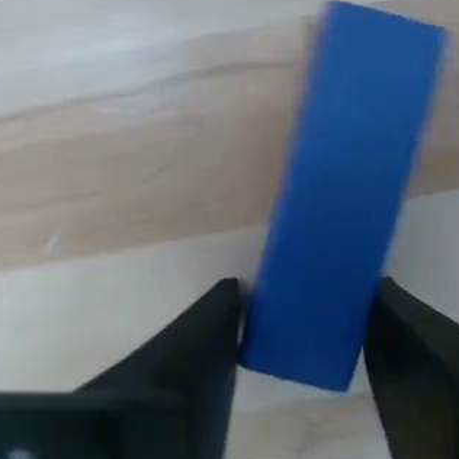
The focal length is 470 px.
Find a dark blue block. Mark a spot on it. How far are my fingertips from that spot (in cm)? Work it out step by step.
Where the fingertips would meet: at (297, 299), depth ≈ 10.9 cm
Dark blue block: at (381, 50), depth ≈ 8.2 cm
Forward = object depth − fingertip depth = 8.2 − 10.9 = -2.7 cm
Right of the fingertips ≈ 1.2 cm
Down from the fingertips ≈ -4.8 cm
Distance = √(forward² + right² + down²) = √((-2.7)² + 1.2² + (-4.8)²) = 5.6 cm
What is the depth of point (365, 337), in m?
0.094
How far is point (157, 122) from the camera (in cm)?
10.0
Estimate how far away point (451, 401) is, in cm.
6.3
